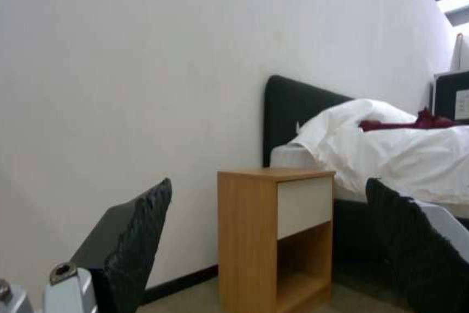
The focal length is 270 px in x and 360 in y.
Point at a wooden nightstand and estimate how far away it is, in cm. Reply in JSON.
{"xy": [274, 211], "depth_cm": 86.2}
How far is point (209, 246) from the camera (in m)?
1.331
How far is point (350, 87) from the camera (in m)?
2.151
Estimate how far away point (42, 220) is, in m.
0.865
